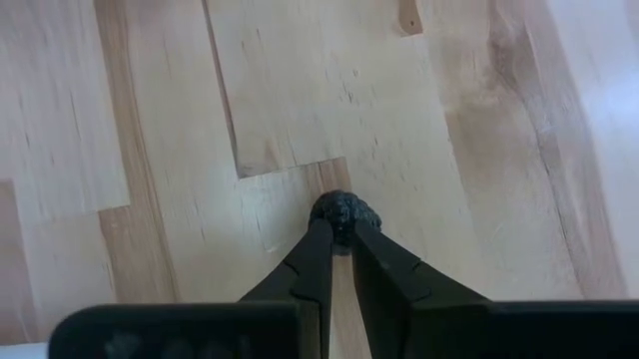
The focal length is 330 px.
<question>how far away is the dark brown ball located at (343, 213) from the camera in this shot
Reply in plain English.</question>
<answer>I'd say 0.113 m.</answer>
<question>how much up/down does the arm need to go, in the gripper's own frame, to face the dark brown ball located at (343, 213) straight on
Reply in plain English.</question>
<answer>0.004 m up in the wrist view.</answer>
